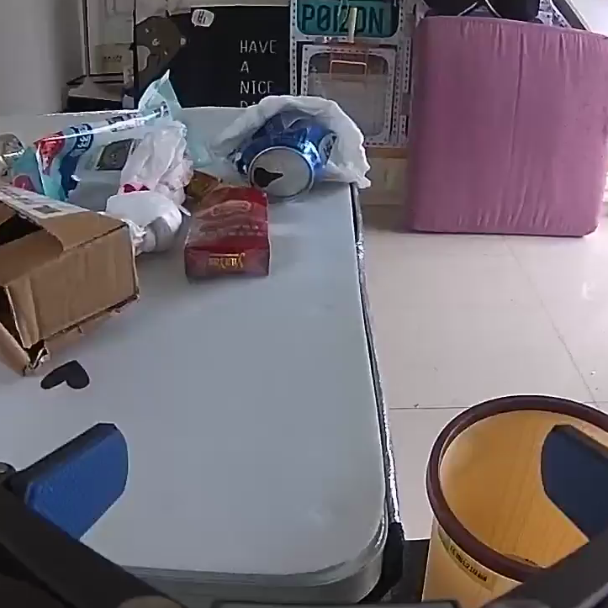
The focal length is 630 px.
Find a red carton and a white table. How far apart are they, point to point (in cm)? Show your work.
Red carton: at (226, 231), depth: about 39.4 cm
White table: at (209, 428), depth: about 26.7 cm
Difference across the image: about 9.7 cm
Depth difference = 39.4 - 26.7 = 12.7 cm
Total distance = sqrt(difference across the image^2 + depth difference^2) = sqrt(9.7^2 + 12.7^2) = 16.0 cm
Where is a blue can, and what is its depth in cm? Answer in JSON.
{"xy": [284, 161], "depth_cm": 48.1}
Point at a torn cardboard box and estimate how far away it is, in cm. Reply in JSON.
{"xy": [23, 274], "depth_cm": 27.0}
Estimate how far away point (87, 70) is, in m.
2.508
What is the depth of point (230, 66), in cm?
218.6
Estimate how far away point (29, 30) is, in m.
2.047
